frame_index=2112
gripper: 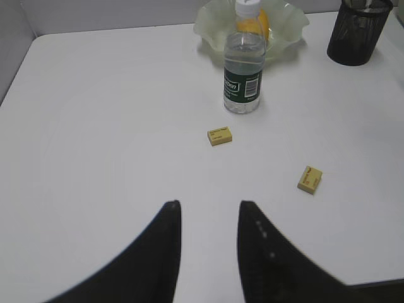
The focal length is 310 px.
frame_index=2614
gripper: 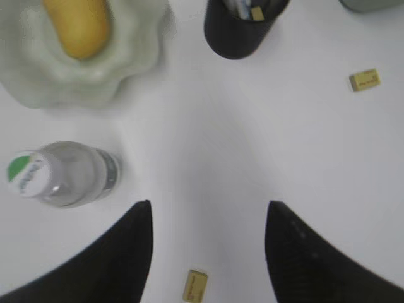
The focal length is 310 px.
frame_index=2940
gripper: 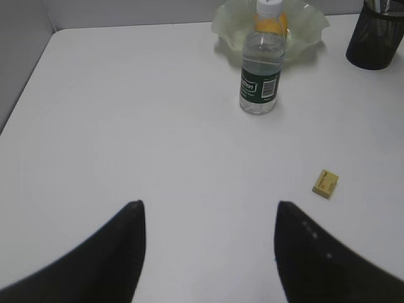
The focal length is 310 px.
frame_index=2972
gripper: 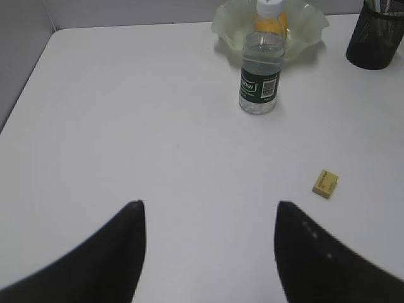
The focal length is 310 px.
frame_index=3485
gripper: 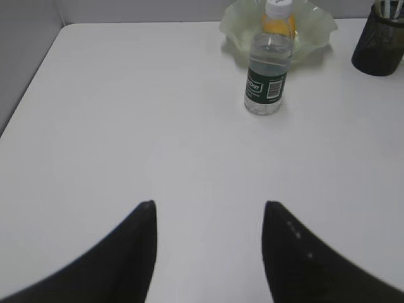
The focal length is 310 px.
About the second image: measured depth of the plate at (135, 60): 35.0 centimetres
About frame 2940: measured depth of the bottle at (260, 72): 43.3 centimetres
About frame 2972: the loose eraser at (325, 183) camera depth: 39.2 centimetres
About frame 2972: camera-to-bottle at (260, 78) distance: 44.0 centimetres
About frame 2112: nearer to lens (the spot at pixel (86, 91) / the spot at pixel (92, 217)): The spot at pixel (92, 217)
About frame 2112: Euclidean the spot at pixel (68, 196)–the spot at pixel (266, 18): 48.4 centimetres
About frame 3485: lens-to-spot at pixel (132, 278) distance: 8.8 centimetres
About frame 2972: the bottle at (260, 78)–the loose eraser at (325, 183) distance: 16.6 centimetres
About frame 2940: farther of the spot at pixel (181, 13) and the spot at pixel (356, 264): The spot at pixel (181, 13)
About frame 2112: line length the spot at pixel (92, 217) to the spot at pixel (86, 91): 25.7 centimetres
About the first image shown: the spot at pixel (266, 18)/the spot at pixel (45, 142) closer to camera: The spot at pixel (45, 142)
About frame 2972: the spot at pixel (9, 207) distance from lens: 39.1 centimetres
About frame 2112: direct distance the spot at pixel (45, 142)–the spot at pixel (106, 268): 45.9 centimetres
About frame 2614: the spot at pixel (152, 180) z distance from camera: 37.5 centimetres
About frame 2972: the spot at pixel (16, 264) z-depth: 34.3 centimetres
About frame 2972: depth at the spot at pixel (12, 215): 38.3 centimetres
